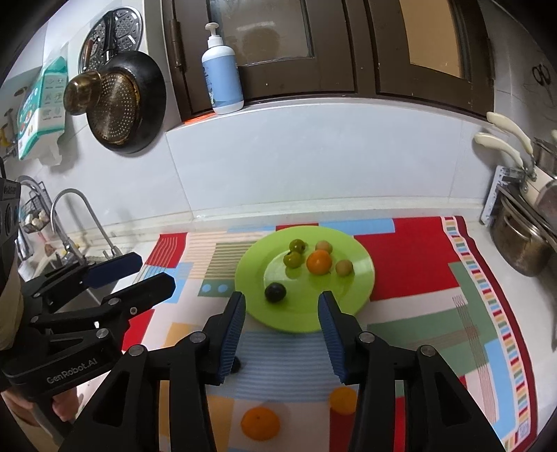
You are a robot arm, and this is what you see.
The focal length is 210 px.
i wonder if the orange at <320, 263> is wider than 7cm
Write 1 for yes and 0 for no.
0

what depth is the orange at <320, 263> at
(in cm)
31.7cm.

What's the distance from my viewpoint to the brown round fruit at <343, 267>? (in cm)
31.6cm.

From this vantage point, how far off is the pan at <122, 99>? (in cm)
Roughly 23.9cm from the viewpoint.

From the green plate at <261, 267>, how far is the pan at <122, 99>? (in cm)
40.5cm or so.

